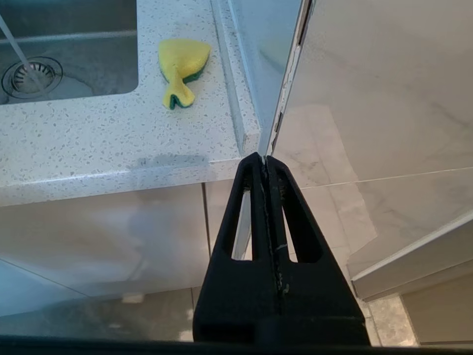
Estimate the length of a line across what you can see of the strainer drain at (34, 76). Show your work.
True size ≈ 11.5 cm
Edges: (4, 90), (60, 65)
Size in pixels = √((60 - 4)² + (90 - 65)²) = 61 px
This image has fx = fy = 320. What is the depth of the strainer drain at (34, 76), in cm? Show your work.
Distance = focal length · true size / size in pixels = 320 · 11.5 / 61 = 60.3 cm
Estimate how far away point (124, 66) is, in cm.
64.5
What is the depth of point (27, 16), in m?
0.651
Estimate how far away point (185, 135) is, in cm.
33.1
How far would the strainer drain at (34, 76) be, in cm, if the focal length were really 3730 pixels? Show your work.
Distance = focal length · true size / size in pixels = 3730 · 11.5 / 61 = 703.2 cm
